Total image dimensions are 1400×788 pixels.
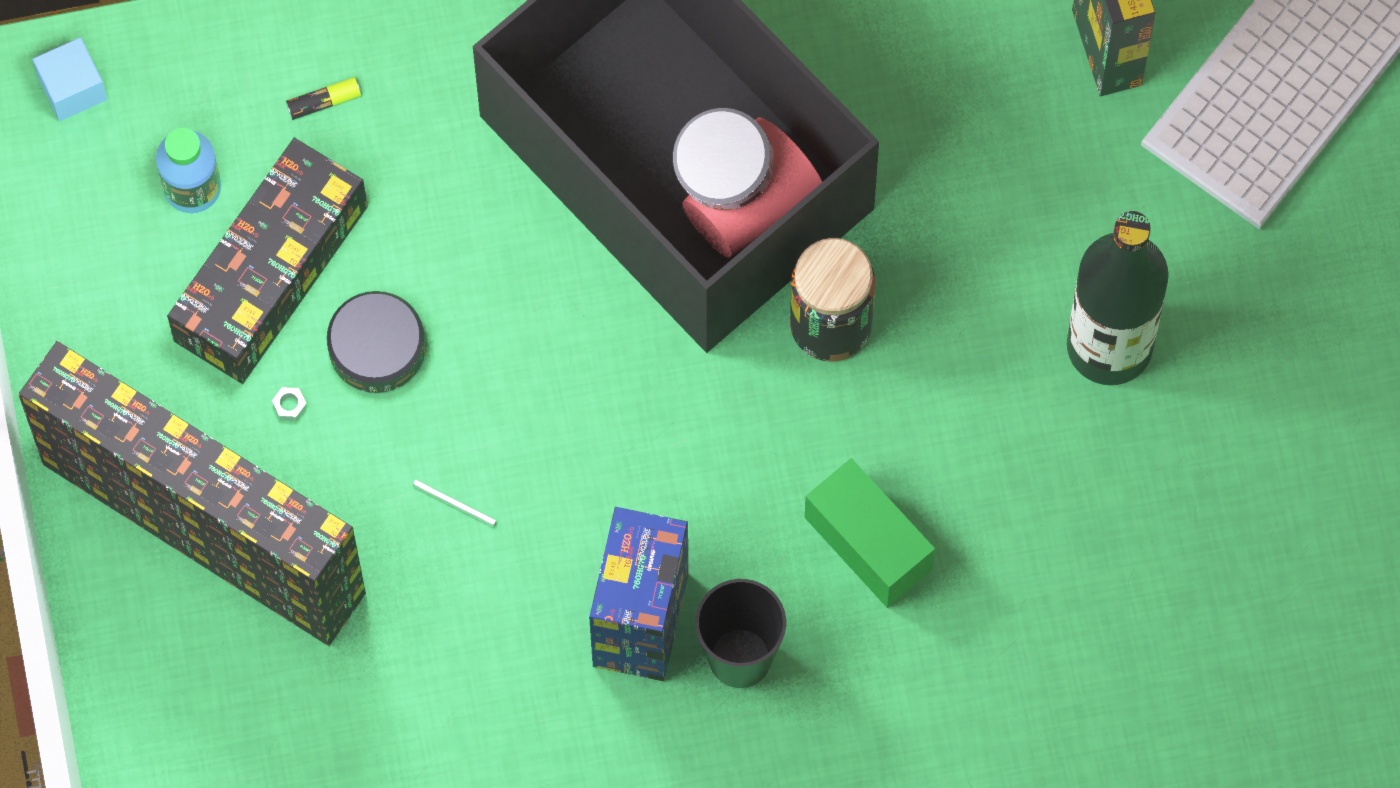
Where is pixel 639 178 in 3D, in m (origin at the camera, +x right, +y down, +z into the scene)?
(-0.054, -0.191, 5.317)

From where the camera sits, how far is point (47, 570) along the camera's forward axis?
5208 mm

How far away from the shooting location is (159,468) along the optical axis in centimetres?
502.8

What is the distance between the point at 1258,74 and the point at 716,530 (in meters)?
0.638

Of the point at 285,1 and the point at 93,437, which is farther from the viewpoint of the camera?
the point at 285,1

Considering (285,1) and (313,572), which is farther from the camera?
(285,1)

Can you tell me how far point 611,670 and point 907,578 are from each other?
267 mm

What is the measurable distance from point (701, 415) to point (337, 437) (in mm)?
318

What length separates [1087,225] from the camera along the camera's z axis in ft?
17.406

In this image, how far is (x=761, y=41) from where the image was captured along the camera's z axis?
5.207 m

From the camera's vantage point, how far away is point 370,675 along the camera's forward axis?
16.988 feet

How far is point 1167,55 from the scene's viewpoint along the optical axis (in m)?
5.356

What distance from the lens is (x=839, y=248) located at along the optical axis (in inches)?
202.99

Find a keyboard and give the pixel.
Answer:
(1275,97)

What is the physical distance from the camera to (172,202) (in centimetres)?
530.0

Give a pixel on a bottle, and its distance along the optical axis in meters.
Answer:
(188, 171), 5.232 meters

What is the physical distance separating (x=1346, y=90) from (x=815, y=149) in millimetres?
474

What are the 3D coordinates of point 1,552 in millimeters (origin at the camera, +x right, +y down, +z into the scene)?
(-690, 157, 5940)
